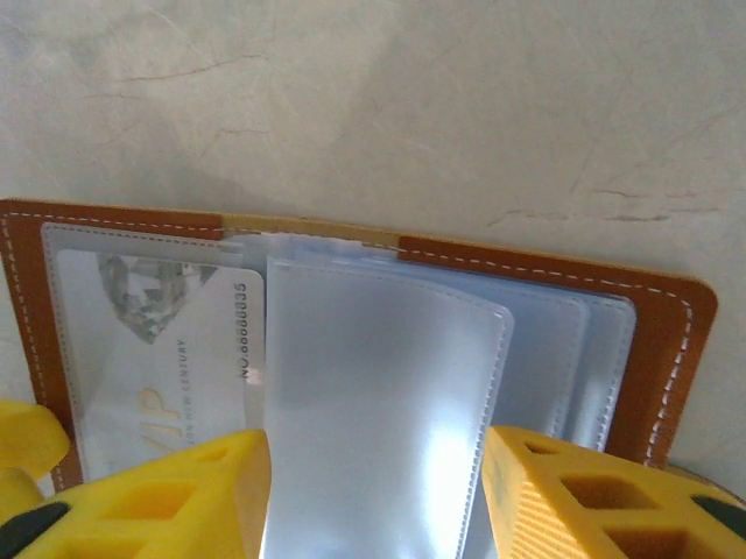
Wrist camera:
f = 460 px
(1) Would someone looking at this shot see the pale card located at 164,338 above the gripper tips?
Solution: yes
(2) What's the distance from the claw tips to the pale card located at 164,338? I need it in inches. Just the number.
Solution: 2.4
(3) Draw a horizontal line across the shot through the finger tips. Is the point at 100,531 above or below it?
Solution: below
